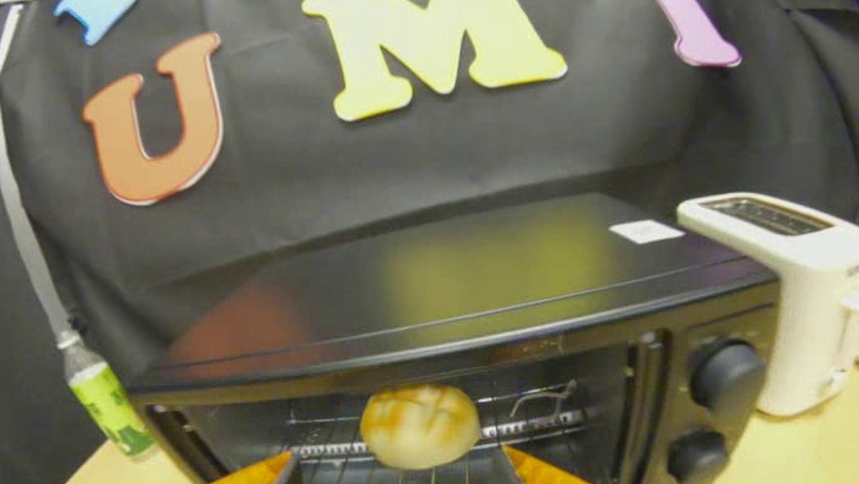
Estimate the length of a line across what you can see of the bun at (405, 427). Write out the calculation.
True size: about 7.1 cm
Endpoints: (359, 427), (480, 427)
Size in the image = 480 - 359 = 121 px
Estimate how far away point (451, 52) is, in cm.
48.0
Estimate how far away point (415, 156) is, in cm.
54.1
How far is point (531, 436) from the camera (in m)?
0.269
